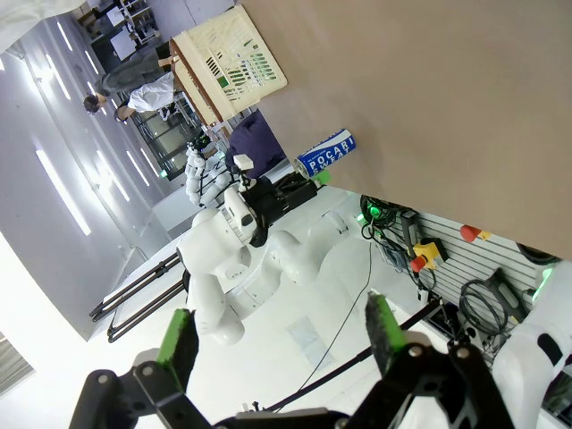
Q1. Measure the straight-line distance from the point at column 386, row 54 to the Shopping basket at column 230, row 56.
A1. Approx. 0.45 metres

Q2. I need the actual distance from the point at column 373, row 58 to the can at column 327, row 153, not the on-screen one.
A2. Approx. 0.25 metres

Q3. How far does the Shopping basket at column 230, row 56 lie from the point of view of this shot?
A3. Approx. 0.72 metres

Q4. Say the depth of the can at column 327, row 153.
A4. Approx. 0.66 metres

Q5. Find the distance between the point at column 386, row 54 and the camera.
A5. Approx. 0.41 metres

